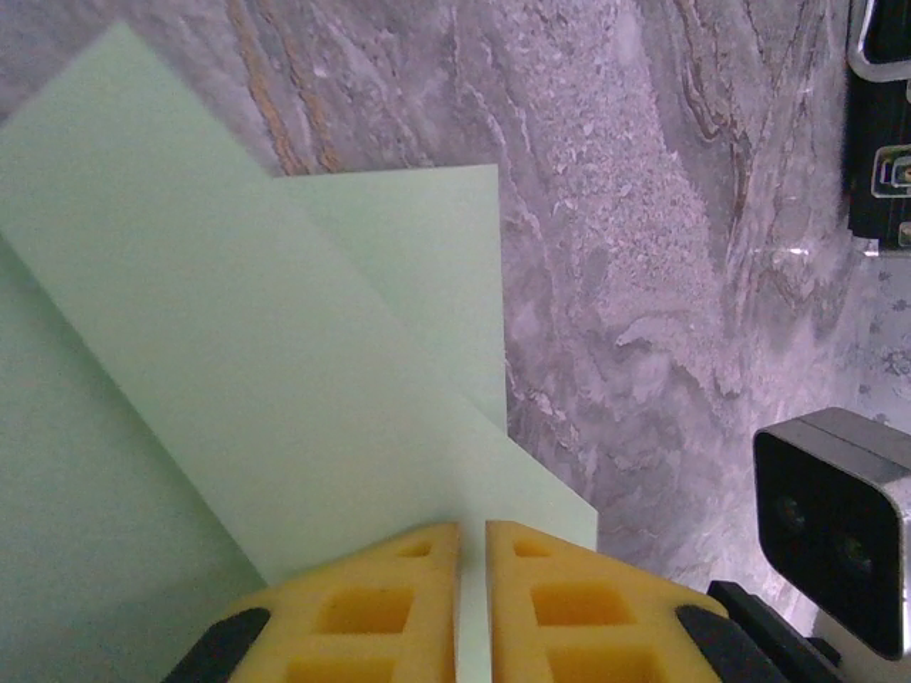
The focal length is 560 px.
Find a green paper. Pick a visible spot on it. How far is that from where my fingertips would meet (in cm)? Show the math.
Where the fingertips would meet: pixel (470, 552), depth ≈ 9.3 cm
Green paper: pixel (328, 437), depth ≈ 6.9 cm
Ahead = object depth - fingertip depth = 6.9 - 9.3 = -2.4 cm
Right of the fingertips ≈ -1.8 cm
Down from the fingertips ≈ -2.3 cm
Straight-line distance = √(ahead² + right² + down²) = √((-2.4)² + (-1.8)² + (-2.3)²) = 3.8 cm
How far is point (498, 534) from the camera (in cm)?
8.2
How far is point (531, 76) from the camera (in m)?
0.108
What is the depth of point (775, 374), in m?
0.278
